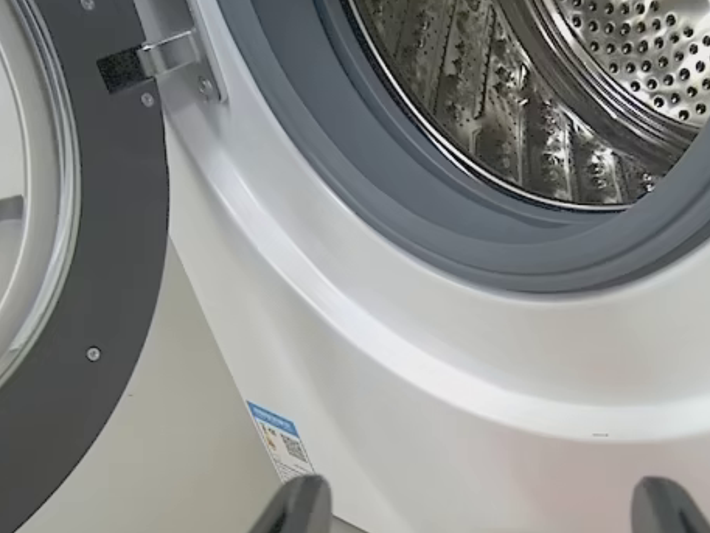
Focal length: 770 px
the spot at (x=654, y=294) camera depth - 34.7 centimeters.
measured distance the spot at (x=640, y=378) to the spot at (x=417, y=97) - 27.9 centimeters.
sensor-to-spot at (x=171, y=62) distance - 50.4 centimeters.
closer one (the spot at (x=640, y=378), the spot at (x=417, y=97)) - The spot at (x=640, y=378).
